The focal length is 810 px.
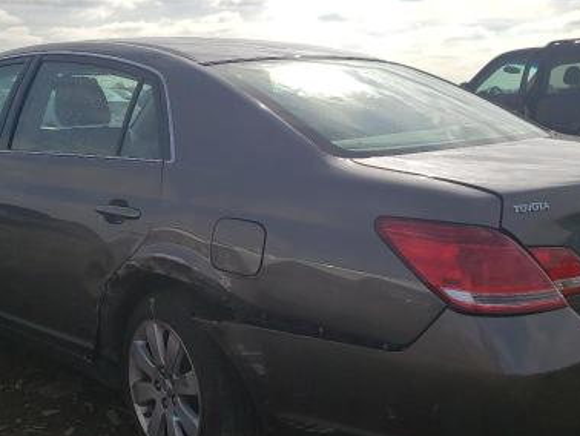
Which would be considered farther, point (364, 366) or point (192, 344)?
point (192, 344)

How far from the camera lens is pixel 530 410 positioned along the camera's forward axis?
2131mm

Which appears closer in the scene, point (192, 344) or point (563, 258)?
point (563, 258)

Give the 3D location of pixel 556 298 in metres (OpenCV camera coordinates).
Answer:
(0.72, 0.22, 2.22)

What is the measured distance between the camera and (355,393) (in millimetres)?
2353

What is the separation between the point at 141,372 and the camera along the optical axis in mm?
3090

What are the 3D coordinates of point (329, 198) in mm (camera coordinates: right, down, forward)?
(117, -57, 2449)

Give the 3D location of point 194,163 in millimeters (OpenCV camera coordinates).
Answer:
(-339, -192, 2870)

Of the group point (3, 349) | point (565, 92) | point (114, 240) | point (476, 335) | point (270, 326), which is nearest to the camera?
point (476, 335)

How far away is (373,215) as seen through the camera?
7.67 feet

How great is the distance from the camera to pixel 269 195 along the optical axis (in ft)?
8.49

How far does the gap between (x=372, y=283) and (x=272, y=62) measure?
133 cm

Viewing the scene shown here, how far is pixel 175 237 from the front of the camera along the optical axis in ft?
9.23

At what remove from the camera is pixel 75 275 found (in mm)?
3262

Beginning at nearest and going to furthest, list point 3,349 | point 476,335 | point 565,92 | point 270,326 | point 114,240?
1. point 476,335
2. point 270,326
3. point 114,240
4. point 3,349
5. point 565,92

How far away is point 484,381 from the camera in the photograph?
2.12m

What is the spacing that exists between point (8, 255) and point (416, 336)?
2.15m

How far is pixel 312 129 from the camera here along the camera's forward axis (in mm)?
2713

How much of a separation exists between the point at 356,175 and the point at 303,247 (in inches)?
10.6

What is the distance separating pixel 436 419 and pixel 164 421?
3.92 ft

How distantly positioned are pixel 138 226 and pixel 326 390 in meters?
0.99

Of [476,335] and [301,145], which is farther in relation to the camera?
[301,145]

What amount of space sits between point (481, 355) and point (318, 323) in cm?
50
